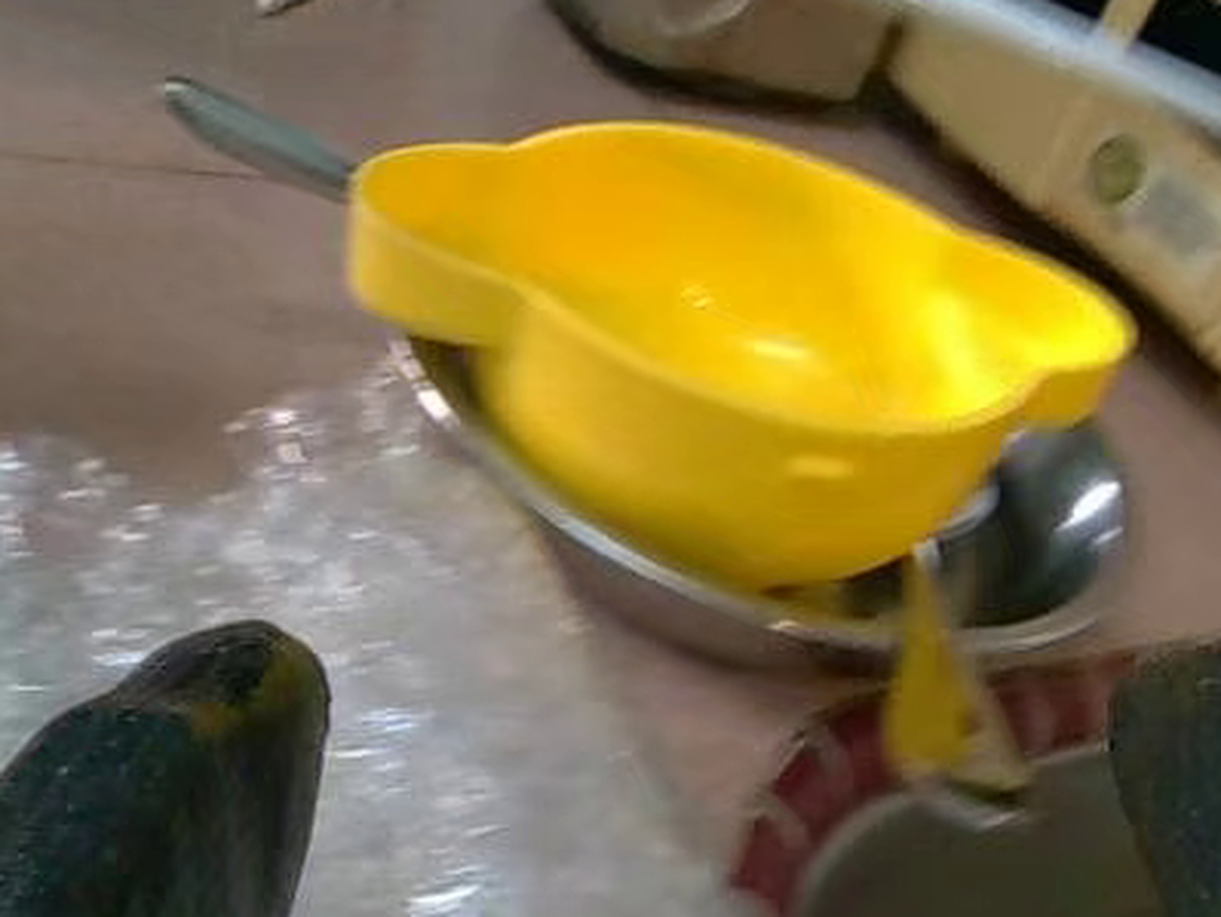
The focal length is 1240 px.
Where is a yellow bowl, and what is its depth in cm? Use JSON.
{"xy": [756, 360], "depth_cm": 26.7}
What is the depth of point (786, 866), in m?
0.203
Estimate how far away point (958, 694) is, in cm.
21.1
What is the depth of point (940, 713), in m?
0.214
